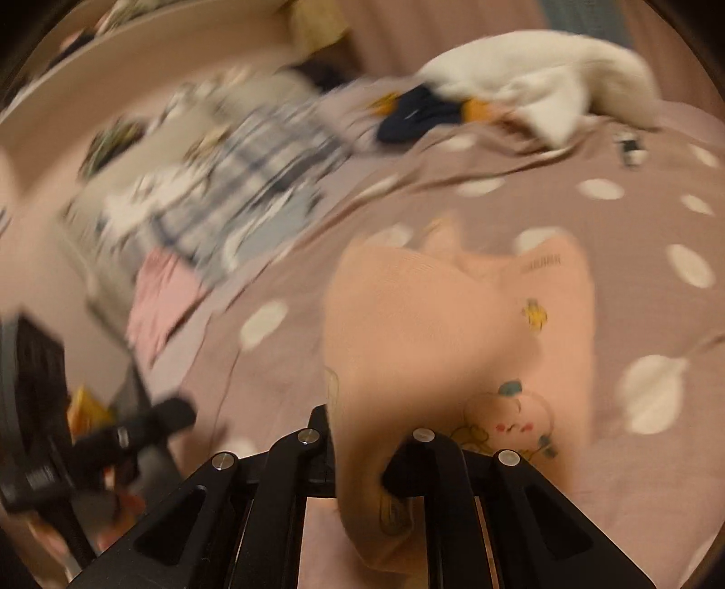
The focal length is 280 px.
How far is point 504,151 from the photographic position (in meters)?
0.374

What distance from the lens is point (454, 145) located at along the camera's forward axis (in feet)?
1.267

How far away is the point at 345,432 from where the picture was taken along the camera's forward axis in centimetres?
8.0

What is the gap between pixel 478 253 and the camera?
0.245 m

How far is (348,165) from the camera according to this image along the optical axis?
66.8 centimetres

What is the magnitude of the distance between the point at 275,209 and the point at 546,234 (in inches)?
19.72

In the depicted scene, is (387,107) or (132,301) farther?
(387,107)

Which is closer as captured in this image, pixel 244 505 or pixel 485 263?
pixel 244 505

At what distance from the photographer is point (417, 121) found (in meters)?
0.503

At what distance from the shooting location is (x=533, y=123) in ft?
1.107

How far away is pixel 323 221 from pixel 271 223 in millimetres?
156

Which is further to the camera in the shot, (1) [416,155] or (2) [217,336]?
(1) [416,155]

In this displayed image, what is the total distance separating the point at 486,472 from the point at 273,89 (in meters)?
1.202

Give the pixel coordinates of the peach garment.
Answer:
(431,326)

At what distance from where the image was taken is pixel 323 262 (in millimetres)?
342

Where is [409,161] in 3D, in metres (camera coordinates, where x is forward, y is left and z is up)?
(0.441, -0.085, 0.267)

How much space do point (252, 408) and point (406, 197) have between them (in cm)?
33.9

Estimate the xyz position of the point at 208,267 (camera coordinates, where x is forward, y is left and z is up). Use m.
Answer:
(0.469, 0.291, 0.082)
